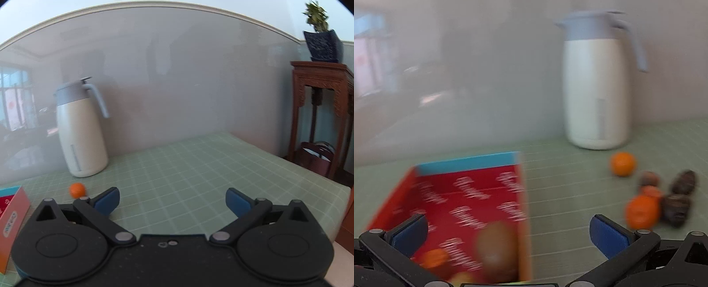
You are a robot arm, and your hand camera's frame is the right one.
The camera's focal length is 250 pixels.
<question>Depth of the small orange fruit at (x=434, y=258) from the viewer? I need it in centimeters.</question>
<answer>21.0 centimeters</answer>
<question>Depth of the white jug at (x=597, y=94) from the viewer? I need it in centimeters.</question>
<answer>42.5 centimeters</answer>
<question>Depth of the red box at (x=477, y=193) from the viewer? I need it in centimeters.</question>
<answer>36.3 centimeters</answer>
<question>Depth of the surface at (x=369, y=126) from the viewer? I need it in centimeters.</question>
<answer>53.6 centimeters</answer>
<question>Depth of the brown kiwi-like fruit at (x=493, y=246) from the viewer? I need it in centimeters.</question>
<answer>20.0 centimeters</answer>
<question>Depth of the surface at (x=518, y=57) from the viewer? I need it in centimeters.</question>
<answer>51.3 centimeters</answer>
